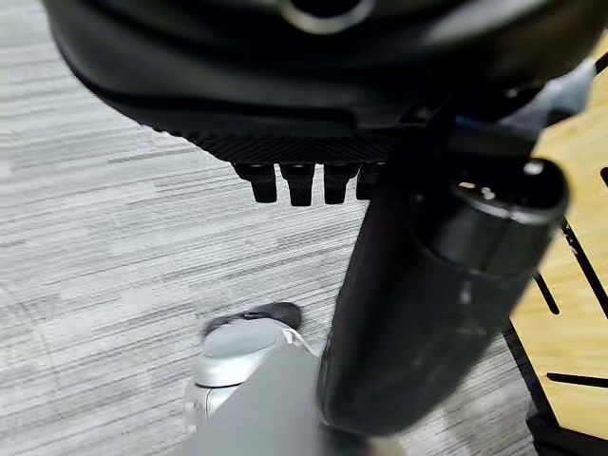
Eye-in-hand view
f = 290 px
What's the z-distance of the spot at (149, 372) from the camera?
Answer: Along the camera's viewing axis, the spot at (149, 372) is 54.1 centimetres out.
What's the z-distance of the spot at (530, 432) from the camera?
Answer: Along the camera's viewing axis, the spot at (530, 432) is 63.3 centimetres out.
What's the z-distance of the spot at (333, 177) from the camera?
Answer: Along the camera's viewing axis, the spot at (333, 177) is 13.9 centimetres out.
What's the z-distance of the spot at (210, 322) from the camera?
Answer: Along the camera's viewing axis, the spot at (210, 322) is 58.2 centimetres out.
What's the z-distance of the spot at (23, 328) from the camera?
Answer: Along the camera's viewing axis, the spot at (23, 328) is 52.7 centimetres out.
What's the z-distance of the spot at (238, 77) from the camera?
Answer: Along the camera's viewing axis, the spot at (238, 77) is 4.8 centimetres out.
